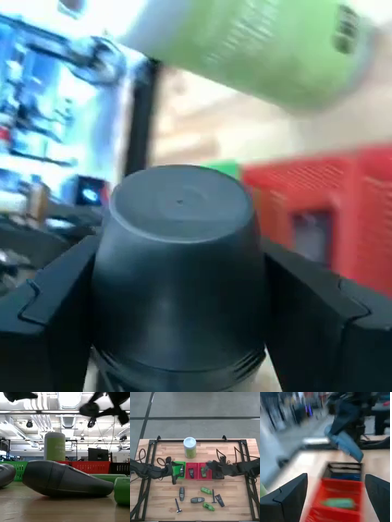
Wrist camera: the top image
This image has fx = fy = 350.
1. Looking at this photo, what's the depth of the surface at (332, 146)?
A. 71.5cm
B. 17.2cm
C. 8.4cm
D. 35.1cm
D
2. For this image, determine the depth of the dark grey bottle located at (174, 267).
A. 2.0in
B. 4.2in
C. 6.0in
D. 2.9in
D
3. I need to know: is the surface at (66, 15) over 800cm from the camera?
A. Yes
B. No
B
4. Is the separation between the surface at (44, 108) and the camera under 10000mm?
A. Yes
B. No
A
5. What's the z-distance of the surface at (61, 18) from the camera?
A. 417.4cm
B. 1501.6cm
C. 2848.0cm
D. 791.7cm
A
